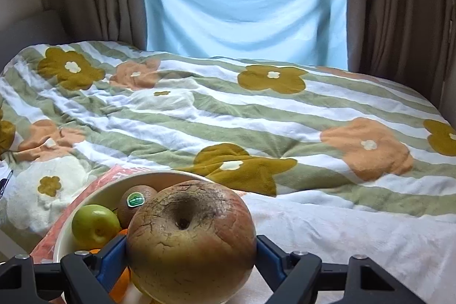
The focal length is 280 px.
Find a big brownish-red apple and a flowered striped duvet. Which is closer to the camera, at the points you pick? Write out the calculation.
Big brownish-red apple: pixel (190, 240), depth ≈ 11.0 cm
Flowered striped duvet: pixel (325, 136), depth ≈ 71.0 cm
Compare the depths: 11.0 < 71.0
Closer: big brownish-red apple
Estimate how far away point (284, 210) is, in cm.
31.0
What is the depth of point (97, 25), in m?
1.34
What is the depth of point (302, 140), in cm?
71.3
